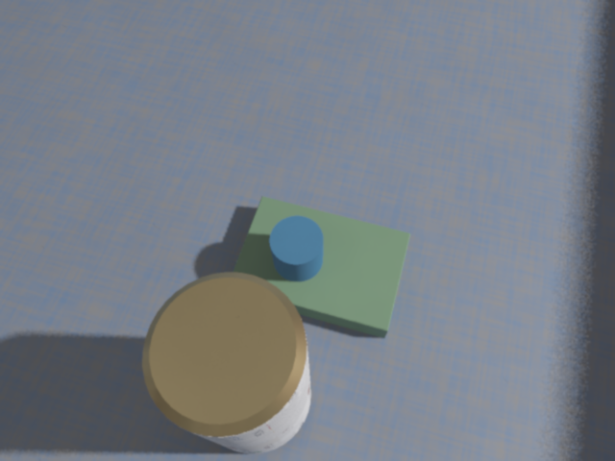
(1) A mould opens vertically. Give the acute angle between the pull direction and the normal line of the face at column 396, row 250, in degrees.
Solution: 0
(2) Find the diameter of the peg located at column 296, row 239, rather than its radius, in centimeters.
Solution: 3.2
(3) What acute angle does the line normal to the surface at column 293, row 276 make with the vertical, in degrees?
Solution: 90
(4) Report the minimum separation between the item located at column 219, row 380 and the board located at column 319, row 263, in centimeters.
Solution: 2.2
